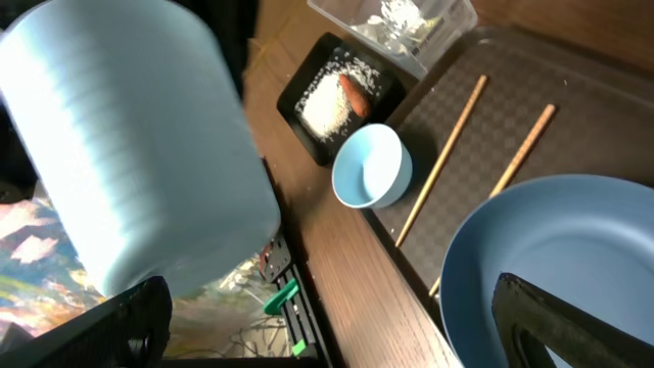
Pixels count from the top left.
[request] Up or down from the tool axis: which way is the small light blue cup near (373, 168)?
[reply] Down
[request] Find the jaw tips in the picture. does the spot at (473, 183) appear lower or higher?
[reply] Higher
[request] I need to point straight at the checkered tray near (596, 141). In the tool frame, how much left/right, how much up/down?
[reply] Right: 25.4 cm; down: 2.2 cm
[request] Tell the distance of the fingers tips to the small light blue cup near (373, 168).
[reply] 41.6 cm
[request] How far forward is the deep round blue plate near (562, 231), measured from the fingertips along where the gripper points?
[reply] 18.5 cm
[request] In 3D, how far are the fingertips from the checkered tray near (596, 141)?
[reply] 34.1 cm
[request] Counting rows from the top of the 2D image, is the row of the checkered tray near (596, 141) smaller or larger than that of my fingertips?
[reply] Smaller
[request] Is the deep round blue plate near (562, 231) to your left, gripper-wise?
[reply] No
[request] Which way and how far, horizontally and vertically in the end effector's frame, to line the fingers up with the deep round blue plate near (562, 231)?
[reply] Right: 21.7 cm; down: 9.4 cm
